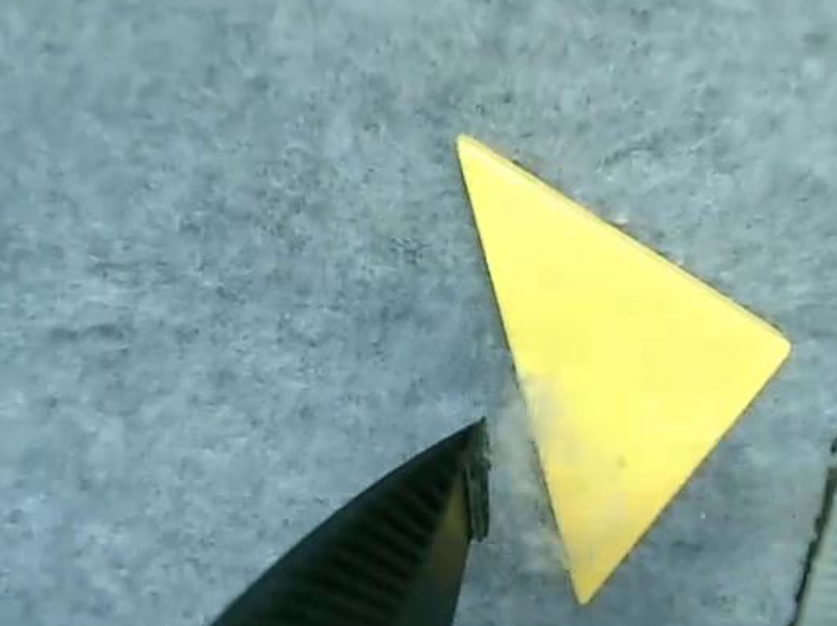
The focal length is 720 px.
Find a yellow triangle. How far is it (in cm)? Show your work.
Position in the image: (638, 363)
Edge pixels: (517, 371), (744, 310)
Apparent size = √((744 − 517)² + (371 − 310)²) = 235 px
Real size ≈ 4.3 cm
Depth = focal length × real size ÷ apparent size = 720 × 4.3 ÷ 235 = 13.2 cm
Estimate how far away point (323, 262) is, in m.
0.14
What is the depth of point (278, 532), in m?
0.16
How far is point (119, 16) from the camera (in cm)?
12.6
